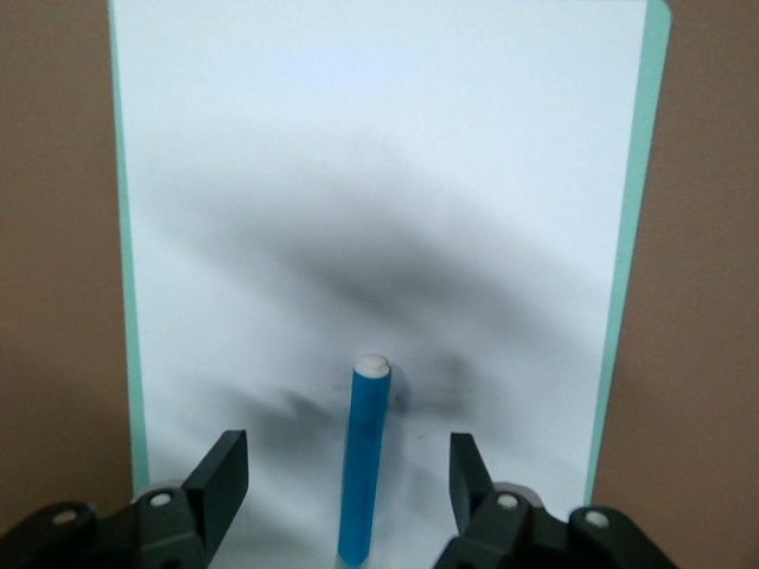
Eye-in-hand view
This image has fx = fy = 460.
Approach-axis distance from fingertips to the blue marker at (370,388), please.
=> 1.4 inches
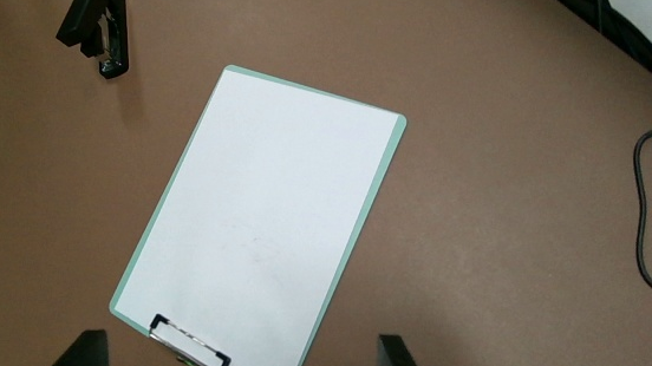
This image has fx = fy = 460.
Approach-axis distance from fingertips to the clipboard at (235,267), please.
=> 11.5 inches
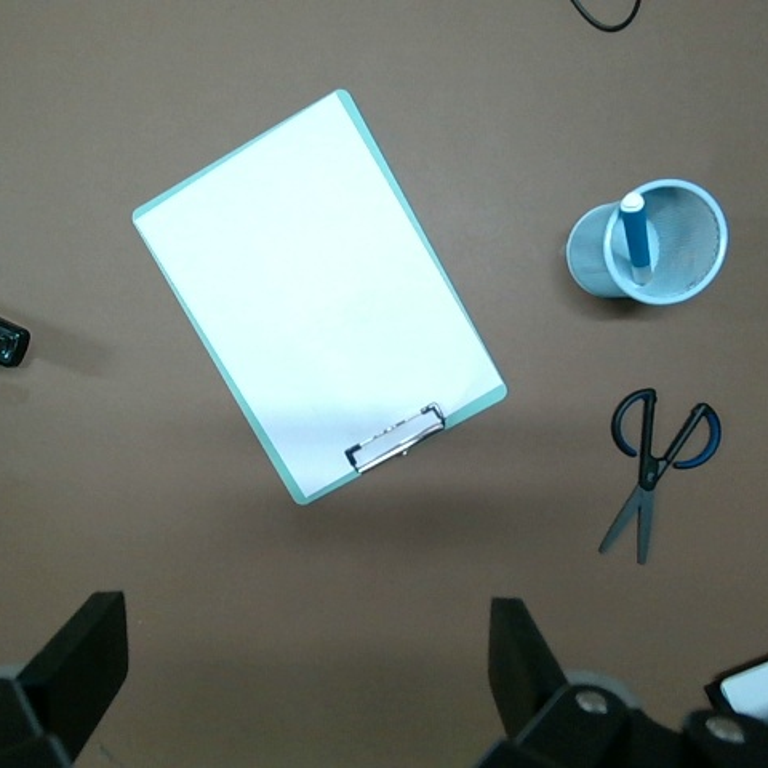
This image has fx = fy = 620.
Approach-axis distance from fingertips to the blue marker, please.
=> 11.1 inches
